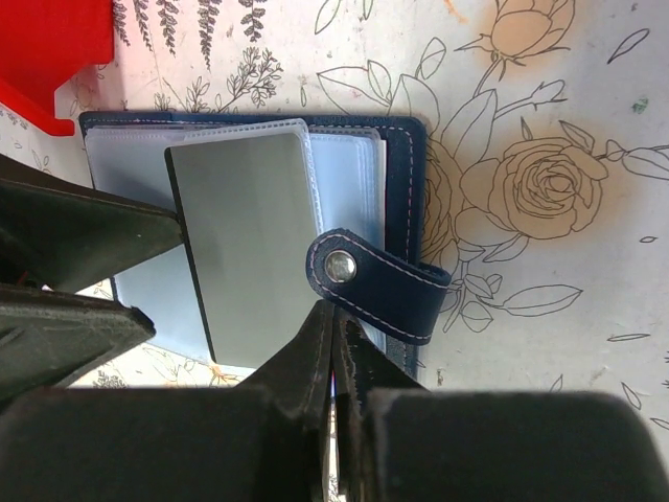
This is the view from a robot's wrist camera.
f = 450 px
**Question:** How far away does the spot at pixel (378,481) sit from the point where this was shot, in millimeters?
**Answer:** 31 millimeters

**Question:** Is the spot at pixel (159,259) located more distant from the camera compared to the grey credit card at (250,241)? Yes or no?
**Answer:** yes

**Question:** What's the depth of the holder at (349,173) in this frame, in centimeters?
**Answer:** 13.1 centimeters

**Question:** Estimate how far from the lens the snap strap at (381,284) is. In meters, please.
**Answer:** 0.124 meters

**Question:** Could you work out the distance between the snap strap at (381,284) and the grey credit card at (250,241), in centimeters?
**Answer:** 5.4 centimeters

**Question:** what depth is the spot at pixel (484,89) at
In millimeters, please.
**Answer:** 114 millimeters

